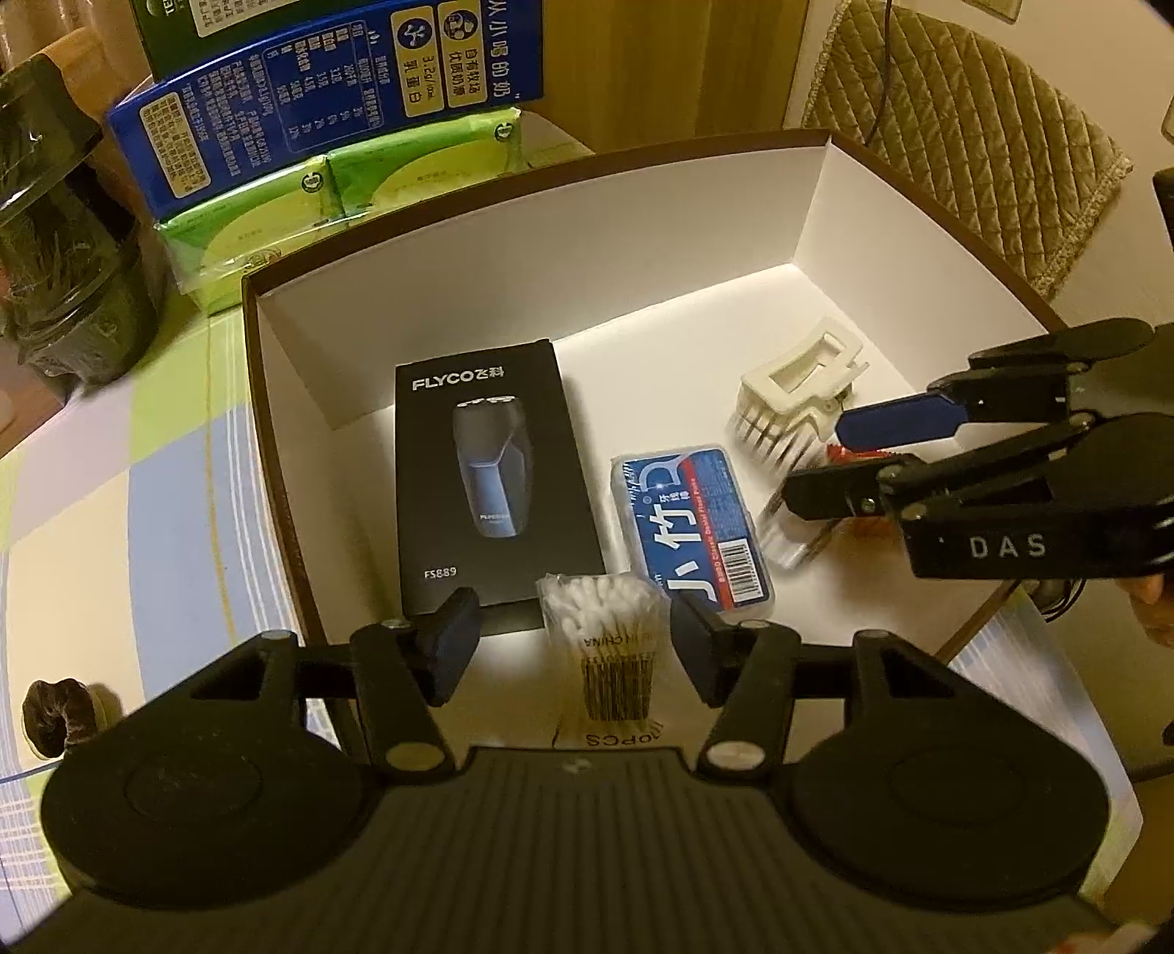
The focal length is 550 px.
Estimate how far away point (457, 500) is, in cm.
21.8
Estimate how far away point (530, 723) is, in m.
0.215
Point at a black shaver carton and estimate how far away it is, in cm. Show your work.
Location: (491, 478)
Edges: (397, 507), (583, 476)
Size in the image = sqrt((583 - 397)^2 + (507 - 476)^2) = 189 px
Physical size: about 7.8 cm
Distance from the camera = focal length * physical size / size in the image = 550 * 7.8 / 189 = 22.7 cm
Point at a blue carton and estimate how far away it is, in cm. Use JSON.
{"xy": [330, 95], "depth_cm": 25.2}
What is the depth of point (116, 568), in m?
0.240
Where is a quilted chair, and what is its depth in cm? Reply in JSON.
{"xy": [954, 131], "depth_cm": 43.9}
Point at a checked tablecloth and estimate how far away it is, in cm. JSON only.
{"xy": [146, 478], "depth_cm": 27.2}
